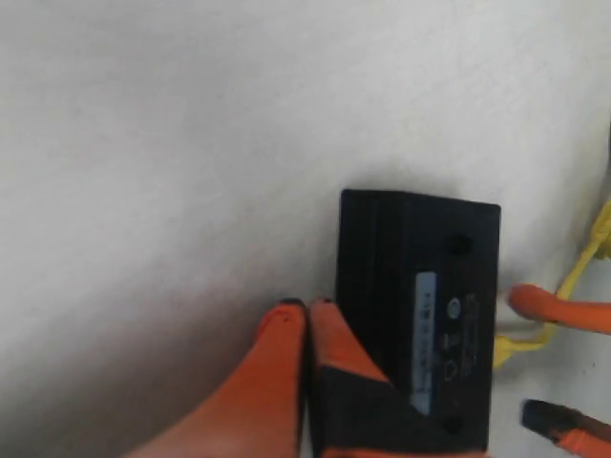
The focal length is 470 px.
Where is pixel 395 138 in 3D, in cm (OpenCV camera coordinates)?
(3.1, -2.3, 15.9)

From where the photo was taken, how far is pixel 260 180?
122 millimetres

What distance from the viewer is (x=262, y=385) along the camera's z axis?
3.04 inches

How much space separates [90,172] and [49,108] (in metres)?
0.014

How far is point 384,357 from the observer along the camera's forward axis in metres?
0.127

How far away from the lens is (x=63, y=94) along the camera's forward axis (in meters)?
0.090

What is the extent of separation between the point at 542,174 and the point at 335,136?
15.0 centimetres

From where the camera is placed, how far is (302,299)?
0.134 m

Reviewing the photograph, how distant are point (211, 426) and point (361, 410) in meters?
0.022

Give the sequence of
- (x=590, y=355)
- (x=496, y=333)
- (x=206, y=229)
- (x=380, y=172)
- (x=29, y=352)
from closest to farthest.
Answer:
(x=29, y=352) < (x=206, y=229) < (x=380, y=172) < (x=496, y=333) < (x=590, y=355)

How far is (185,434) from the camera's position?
0.203 feet

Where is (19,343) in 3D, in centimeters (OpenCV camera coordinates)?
(-5.2, 2.5, 8.7)

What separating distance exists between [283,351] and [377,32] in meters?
0.107

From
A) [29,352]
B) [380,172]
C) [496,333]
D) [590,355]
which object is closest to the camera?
[29,352]

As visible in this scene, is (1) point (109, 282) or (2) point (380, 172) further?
(2) point (380, 172)

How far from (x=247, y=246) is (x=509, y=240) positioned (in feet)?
0.484

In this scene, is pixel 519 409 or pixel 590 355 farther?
pixel 590 355

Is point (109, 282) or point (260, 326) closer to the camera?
point (109, 282)

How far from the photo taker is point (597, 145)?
0.291 m

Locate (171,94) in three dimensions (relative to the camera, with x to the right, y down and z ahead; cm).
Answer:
(-2.9, -2.5, 10.4)

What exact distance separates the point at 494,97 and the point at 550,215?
84 millimetres

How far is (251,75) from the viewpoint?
0.389 ft

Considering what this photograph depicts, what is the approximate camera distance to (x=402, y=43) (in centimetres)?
15.9
